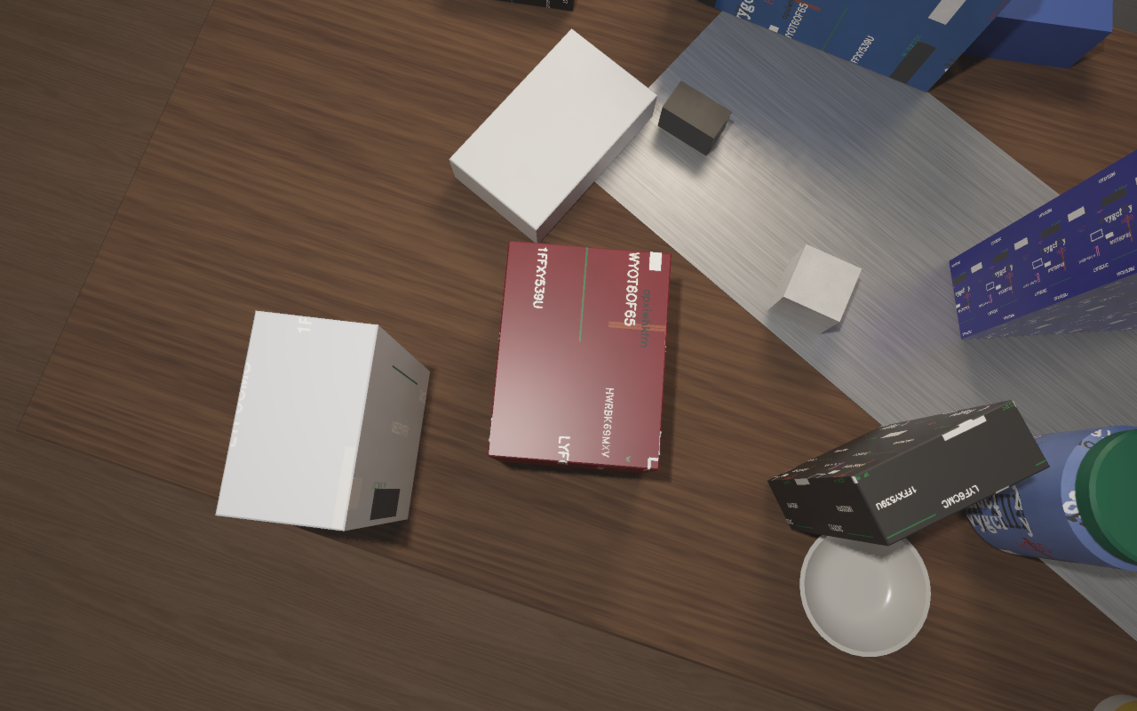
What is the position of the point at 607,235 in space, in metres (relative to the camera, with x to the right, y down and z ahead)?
(0.029, -0.089, 0.556)

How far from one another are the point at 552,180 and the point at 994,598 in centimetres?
41.8

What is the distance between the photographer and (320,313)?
1.784ft

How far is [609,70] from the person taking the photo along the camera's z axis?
543mm

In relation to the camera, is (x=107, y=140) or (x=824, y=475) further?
(x=107, y=140)

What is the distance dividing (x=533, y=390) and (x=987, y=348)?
1.110 ft

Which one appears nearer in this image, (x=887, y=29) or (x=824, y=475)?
(x=824, y=475)

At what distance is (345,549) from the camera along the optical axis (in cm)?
125.3

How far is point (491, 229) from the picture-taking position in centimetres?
55.6

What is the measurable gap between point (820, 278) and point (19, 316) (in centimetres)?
139.5

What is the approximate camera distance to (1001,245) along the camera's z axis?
0.488 metres

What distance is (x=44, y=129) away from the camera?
138.1cm

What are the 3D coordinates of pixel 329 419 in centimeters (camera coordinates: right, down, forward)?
(-11.9, 3.2, 37.6)

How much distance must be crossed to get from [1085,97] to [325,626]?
121.4 cm

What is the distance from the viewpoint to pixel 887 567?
51.0 centimetres

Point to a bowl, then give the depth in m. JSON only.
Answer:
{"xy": [865, 594], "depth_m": 0.508}

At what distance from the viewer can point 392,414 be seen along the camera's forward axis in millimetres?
438

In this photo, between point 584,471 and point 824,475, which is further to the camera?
point 584,471
